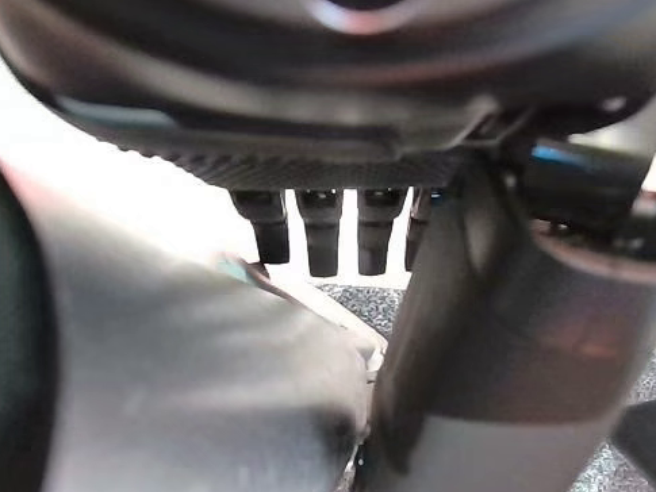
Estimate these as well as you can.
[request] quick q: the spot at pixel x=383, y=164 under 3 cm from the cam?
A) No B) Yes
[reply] A)
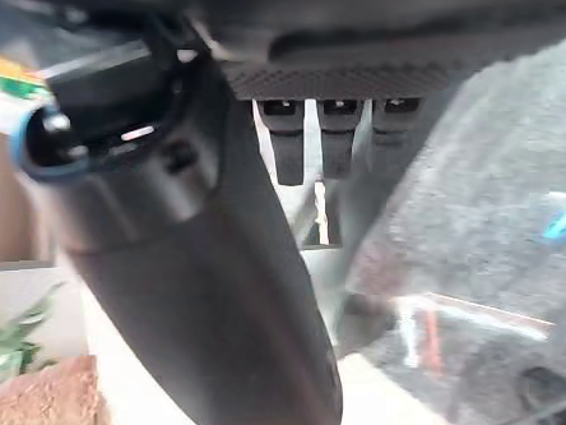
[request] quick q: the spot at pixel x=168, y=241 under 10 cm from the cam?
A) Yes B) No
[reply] A)
